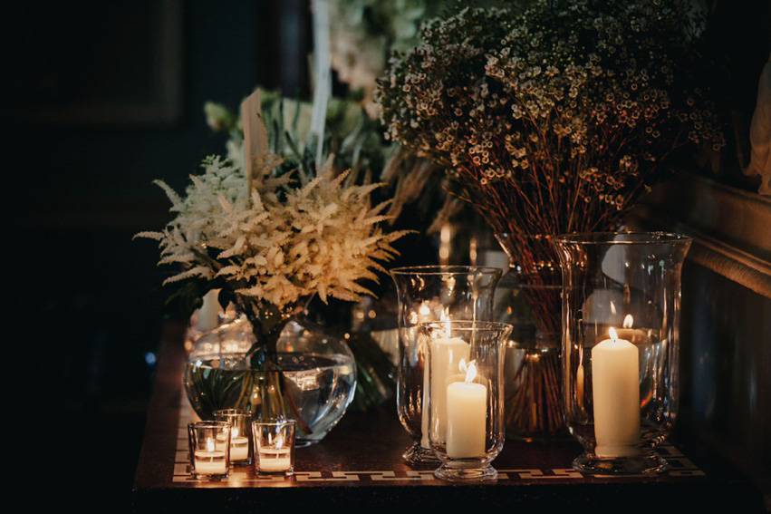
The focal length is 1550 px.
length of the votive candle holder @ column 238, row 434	0.07 m.
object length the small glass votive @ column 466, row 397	0.19 m.
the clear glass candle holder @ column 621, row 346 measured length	0.29 m.
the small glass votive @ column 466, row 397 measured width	0.09 m.
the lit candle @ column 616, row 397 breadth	0.05 m.
